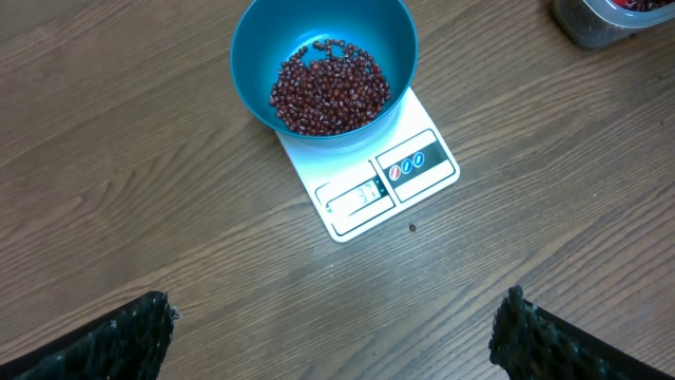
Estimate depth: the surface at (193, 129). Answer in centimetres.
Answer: Approximately 41.1cm.
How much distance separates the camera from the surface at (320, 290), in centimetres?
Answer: Approximately 36.1cm.
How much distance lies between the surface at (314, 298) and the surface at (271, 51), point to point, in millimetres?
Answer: Approximately 263mm.
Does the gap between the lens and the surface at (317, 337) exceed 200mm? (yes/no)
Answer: Yes.
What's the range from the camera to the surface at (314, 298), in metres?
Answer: Approximately 0.360m.
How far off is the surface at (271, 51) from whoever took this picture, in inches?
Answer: Approximately 14.1in.
